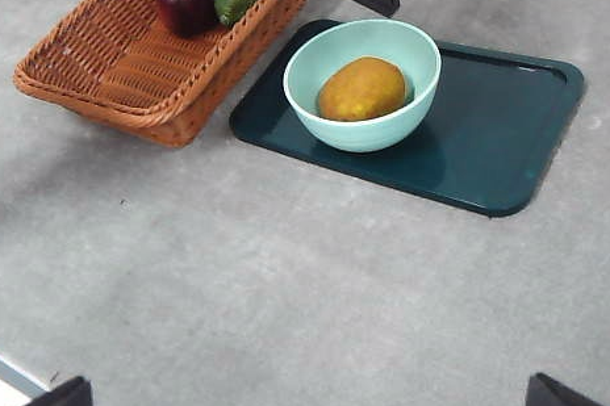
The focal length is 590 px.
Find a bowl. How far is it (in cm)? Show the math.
Pixel: (391, 40)
Opposite edges: (302, 121), (434, 42)
Apparent size = sqrt((434 - 302)^2 + (121 - 42)^2) = 154 px
Real size ≈ 11.7 cm
Depth = focal length * real size / apparent size = 590 * 11.7 / 154 = 44.8 cm
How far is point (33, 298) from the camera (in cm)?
46.1
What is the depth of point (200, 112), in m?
0.52
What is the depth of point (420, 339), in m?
0.38
